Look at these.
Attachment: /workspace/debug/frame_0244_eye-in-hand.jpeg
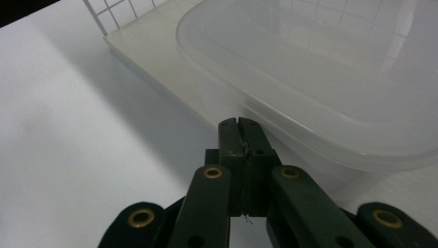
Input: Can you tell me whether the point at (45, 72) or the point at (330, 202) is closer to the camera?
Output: The point at (330, 202)
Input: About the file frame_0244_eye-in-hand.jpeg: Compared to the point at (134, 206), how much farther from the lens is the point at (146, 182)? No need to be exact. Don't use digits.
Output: Four inches
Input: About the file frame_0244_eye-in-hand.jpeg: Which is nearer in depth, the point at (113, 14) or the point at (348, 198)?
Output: The point at (348, 198)
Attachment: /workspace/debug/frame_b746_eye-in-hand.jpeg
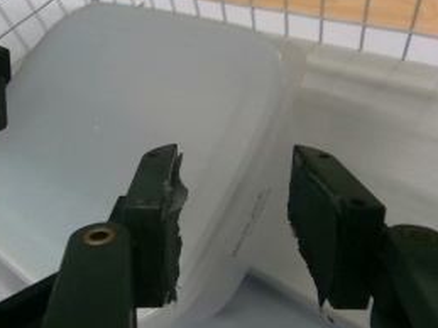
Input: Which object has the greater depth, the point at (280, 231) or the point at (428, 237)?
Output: The point at (280, 231)
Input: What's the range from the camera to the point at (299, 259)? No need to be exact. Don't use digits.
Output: Six inches
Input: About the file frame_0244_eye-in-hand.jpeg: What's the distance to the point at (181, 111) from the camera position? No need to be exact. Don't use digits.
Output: Seven inches
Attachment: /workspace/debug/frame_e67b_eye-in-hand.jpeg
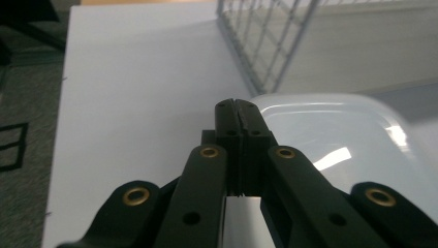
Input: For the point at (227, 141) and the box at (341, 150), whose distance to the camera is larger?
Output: The box at (341, 150)
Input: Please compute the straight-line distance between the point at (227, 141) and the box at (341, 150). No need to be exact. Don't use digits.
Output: Six inches
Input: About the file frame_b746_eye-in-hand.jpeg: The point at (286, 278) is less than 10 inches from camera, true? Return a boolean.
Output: True
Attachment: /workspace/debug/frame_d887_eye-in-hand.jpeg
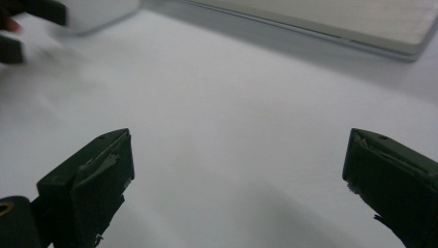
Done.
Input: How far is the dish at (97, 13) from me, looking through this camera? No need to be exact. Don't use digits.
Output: Thirteen inches
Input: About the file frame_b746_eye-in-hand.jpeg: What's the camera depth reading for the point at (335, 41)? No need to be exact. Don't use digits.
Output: Ten inches
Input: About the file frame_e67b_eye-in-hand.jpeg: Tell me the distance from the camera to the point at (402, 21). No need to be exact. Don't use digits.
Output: Twelve inches
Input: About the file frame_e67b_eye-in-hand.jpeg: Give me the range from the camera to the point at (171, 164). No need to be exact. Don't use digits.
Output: Seven inches
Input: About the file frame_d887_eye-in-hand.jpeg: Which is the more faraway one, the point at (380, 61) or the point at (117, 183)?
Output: The point at (380, 61)
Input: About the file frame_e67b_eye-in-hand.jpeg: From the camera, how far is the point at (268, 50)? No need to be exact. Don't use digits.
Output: Ten inches
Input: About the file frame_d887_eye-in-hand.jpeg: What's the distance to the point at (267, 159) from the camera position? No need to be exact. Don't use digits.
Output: Six inches
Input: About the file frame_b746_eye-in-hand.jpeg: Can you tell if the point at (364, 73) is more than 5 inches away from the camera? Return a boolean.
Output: True
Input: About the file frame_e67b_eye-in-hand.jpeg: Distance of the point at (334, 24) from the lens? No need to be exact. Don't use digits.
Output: Eleven inches
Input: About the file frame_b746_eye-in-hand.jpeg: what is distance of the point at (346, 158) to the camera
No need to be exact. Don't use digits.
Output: Seven inches
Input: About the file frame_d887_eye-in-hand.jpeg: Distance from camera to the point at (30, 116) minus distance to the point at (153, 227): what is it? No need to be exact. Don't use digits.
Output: Four inches
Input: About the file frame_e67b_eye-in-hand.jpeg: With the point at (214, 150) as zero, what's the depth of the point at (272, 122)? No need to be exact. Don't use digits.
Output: Five inches
